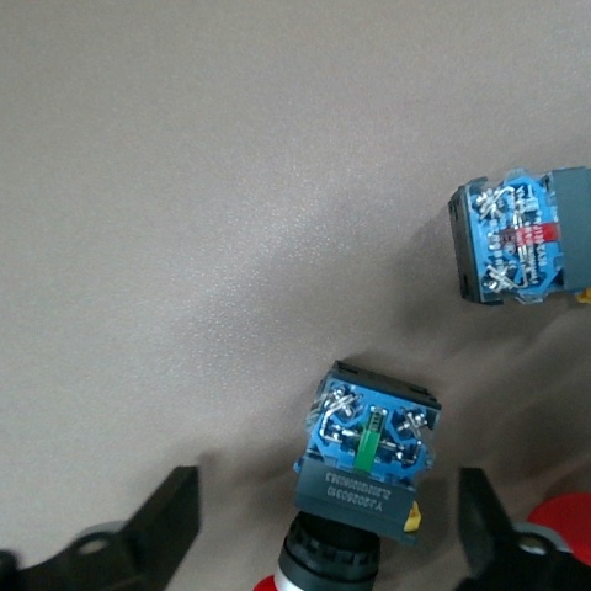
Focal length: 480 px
Input: Where in the image do you see a red button, and how far from the camera (in mm)?
Output: (363,474), 131 millimeters
